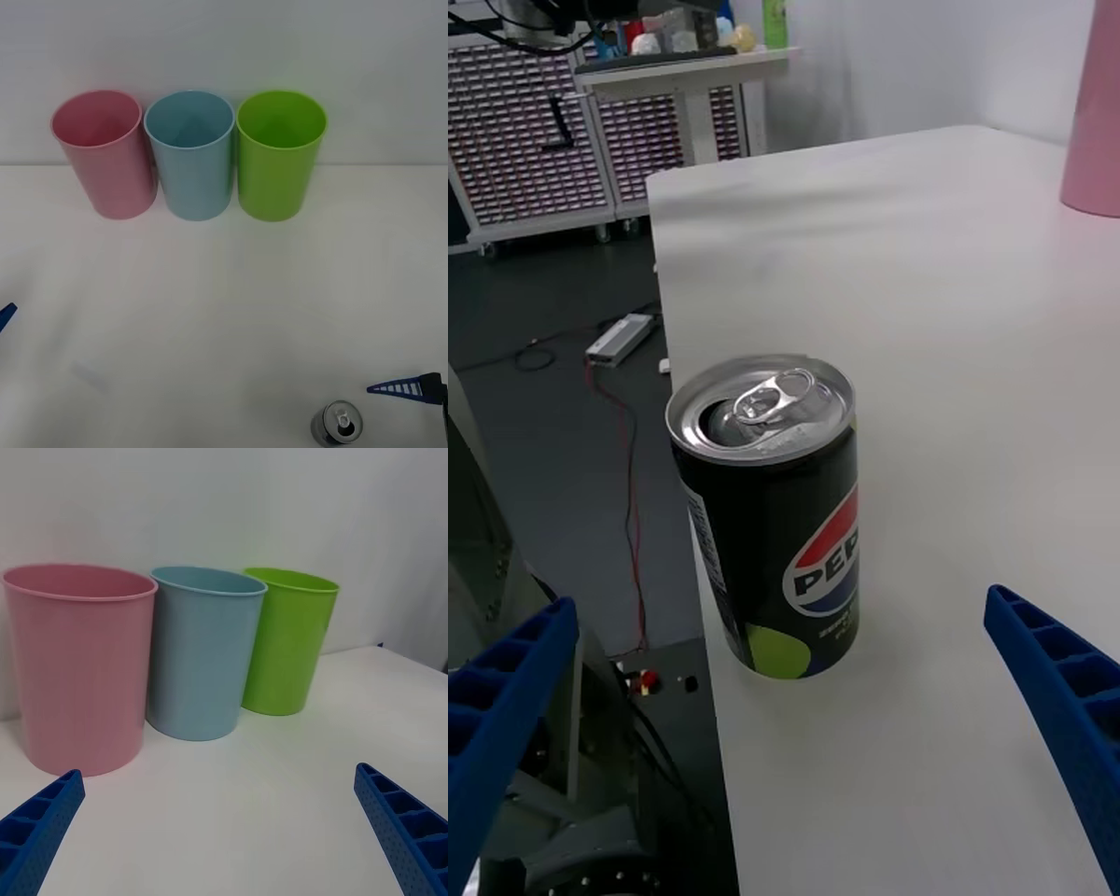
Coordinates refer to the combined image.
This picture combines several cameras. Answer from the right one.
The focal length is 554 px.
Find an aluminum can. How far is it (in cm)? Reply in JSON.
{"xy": [775, 517], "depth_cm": 14.3}
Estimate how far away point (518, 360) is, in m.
2.257
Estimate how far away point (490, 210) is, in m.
3.156
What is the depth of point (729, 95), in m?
3.043
